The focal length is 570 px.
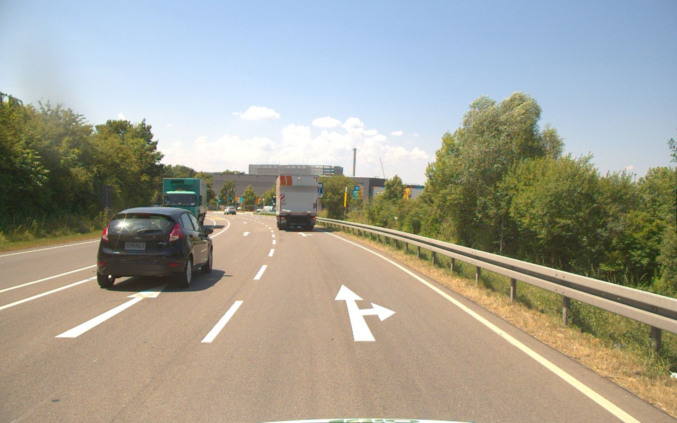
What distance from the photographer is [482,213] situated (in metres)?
40.1

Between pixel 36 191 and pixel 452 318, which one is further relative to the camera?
pixel 36 191

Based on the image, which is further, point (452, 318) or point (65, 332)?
point (452, 318)

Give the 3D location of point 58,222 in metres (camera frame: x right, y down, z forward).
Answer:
(-15.56, 0.75, 31.04)

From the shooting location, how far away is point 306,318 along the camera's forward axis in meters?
8.14

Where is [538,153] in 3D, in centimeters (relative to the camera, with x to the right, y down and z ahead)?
(1267, -338, 3717)

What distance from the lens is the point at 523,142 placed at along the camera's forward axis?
36.4 metres

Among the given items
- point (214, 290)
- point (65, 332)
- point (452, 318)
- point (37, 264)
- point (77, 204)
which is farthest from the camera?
point (77, 204)

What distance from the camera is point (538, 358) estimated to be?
19.4ft

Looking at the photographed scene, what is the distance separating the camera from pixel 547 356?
6.15 m

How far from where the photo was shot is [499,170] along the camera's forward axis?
36278mm

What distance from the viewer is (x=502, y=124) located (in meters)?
37.7

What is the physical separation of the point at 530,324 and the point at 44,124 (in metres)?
34.6

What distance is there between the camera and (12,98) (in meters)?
29.0

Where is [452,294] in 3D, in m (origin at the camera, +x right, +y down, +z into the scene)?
(1.99, 1.52, 10.46)

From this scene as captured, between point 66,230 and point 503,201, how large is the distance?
80.5 feet

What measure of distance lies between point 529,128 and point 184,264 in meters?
31.5

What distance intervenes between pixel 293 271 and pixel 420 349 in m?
7.88

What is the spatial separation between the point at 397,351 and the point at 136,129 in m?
60.2

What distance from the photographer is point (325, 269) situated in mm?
14540

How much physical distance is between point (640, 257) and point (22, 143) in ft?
100

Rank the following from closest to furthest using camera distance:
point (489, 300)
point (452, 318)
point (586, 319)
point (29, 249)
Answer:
point (586, 319) → point (452, 318) → point (489, 300) → point (29, 249)

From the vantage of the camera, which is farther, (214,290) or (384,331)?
(214,290)
